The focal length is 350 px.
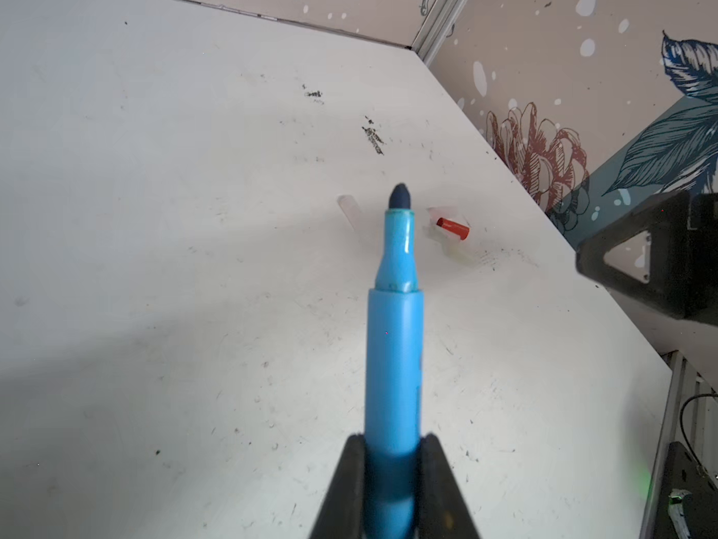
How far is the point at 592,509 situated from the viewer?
307mm

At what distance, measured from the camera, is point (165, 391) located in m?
0.216

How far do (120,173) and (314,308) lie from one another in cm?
17.2

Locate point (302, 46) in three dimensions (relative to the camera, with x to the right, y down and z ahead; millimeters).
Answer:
(-78, -296, 486)

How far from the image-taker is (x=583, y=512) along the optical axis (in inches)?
11.85

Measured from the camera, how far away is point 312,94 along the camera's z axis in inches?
17.27

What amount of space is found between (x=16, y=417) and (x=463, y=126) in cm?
62.9

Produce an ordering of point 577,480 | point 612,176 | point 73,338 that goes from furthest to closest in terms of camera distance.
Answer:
point 612,176 > point 577,480 > point 73,338

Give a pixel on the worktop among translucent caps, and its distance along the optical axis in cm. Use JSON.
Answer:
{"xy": [459, 255], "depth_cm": 40.8}

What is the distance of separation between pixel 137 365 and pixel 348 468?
18.4cm

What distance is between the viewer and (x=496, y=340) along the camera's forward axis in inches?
14.25

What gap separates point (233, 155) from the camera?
1.079ft

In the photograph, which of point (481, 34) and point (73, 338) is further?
point (481, 34)

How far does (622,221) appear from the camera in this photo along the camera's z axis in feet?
0.530

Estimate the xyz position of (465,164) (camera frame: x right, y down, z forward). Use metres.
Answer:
(0.172, -0.157, 0.534)

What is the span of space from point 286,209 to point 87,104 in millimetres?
168

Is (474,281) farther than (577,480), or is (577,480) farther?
(474,281)

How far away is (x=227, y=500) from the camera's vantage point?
0.667ft
